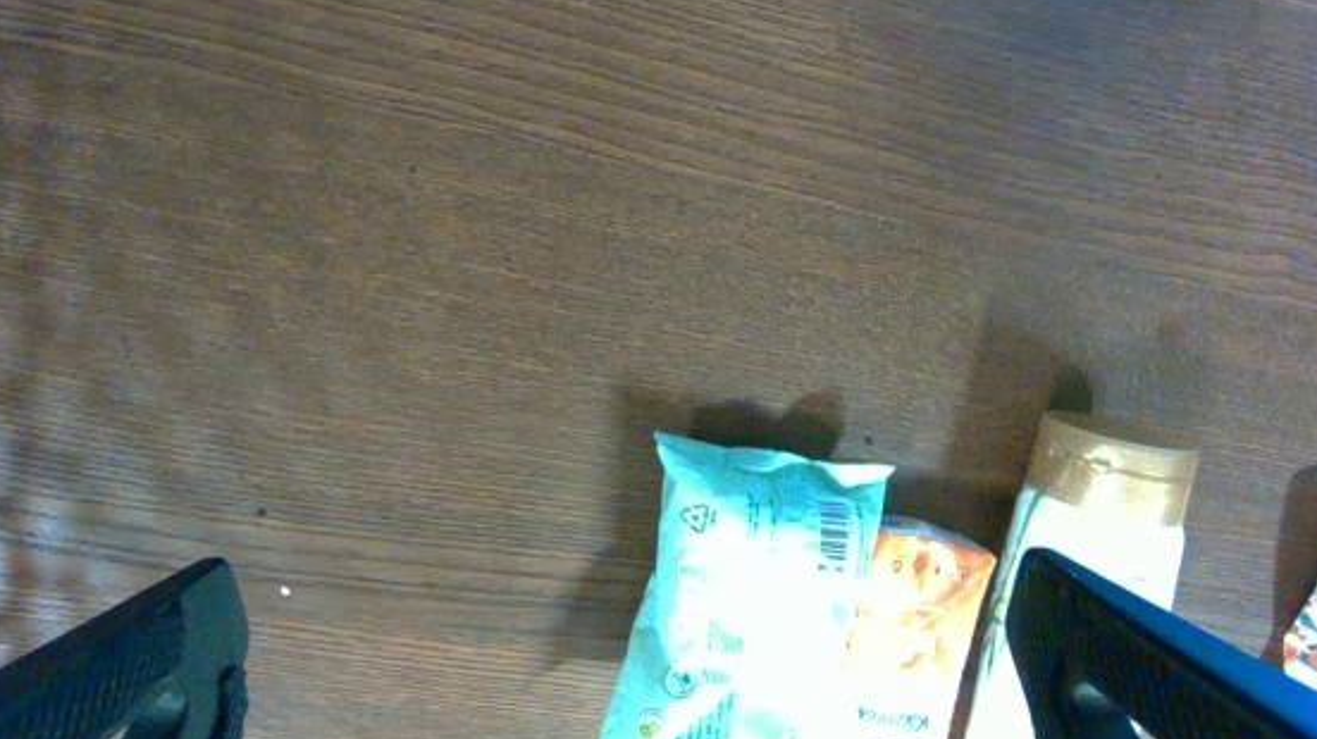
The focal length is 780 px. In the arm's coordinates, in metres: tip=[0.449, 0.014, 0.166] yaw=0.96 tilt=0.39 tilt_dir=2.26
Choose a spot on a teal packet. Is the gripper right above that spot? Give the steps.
Teal packet: at (733, 680)
Spot straight below the gripper: (573, 381)
Offset right in the image ≈ 0.050 m
Offset up in the image ≈ -0.093 m
Image right, in the arm's axes = (cos(yaw), sin(yaw)) = (cos(0.96), sin(0.96)) = (0.574, 0.819)
Image up, in the arm's axes = (-sin(yaw), cos(yaw)) = (-0.819, 0.574)
Move = offset right × image right + offset up × image up = 0.050 × (0.574, 0.819) + (-0.093) × (-0.819, 0.574) = (0.105, -0.012) m
New position = tip + move = (0.449, 0.014) + (0.105, -0.012) = (0.554, 0.002) m
Length of the move = √(0.105² + (-0.012)²) = 0.106 m
Lined up (within 0.02 m)? 0.106 ≥ 0.02, so no
